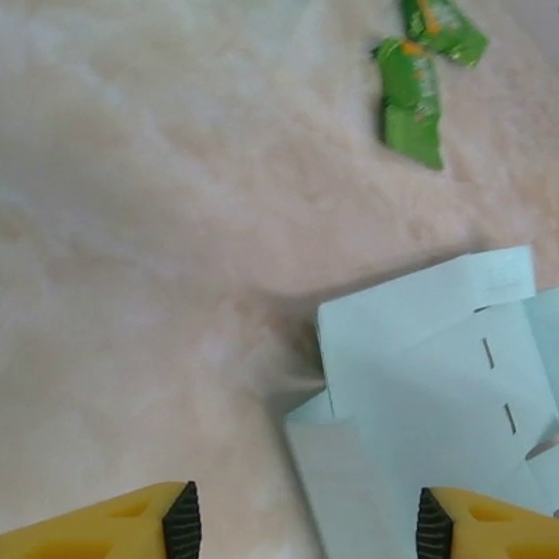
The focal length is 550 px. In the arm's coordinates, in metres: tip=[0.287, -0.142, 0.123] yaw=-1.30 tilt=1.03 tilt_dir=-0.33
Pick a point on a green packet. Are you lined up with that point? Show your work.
Green packet: at (435, 22)
Spot straight below the gripper: (66, 504)
Error right in the image ≈ 0.194 m
Error up in the image ≈ 0.315 m
Image right, in the arm's axes = (cos(yaw), sin(yaw)) = (cos(-1.30), sin(-1.30)) = (0.267, -0.964)
Image up, in the arm's axes = (-sin(yaw), cos(yaw)) = (0.964, 0.267)
Move = error right × image right + error up × image up = 0.194 × (0.267, -0.964) + 0.315 × (0.964, 0.267) = (0.355, -0.103) m
Target = tip + move = (0.287, -0.142) + (0.355, -0.103) = (0.642, -0.245) m
Distance to move = √(0.355² + (-0.103)²) = 0.370 m
Lined up (within 0.02 m)? 0.370 ≥ 0.02, so no
